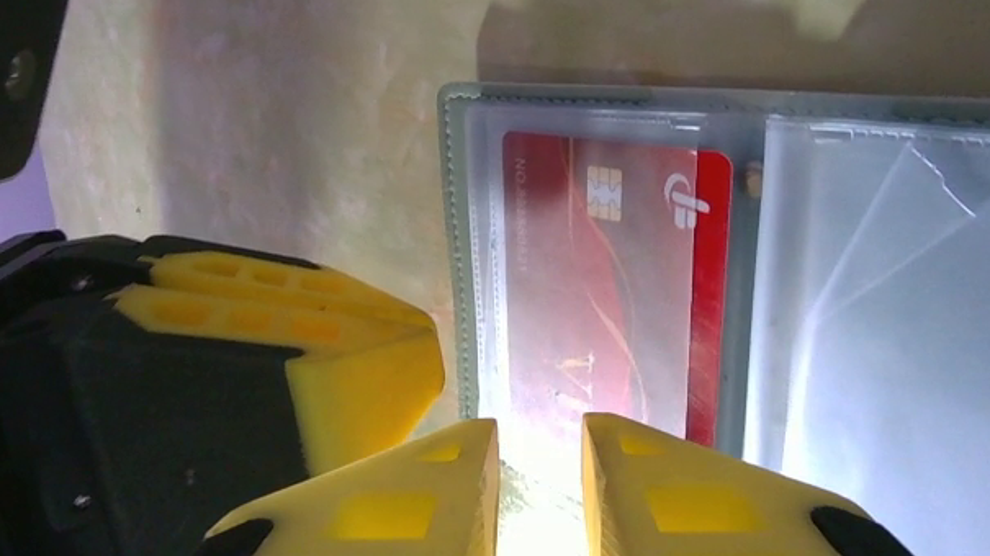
Q: In the image, to point at the red card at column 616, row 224, up or down for the end effector?
A: Up
Q: sideways move needed to align with the red card?
A: Right by 1.6 cm
Q: Need depth of the red card from the camera.
A: 13.1 cm
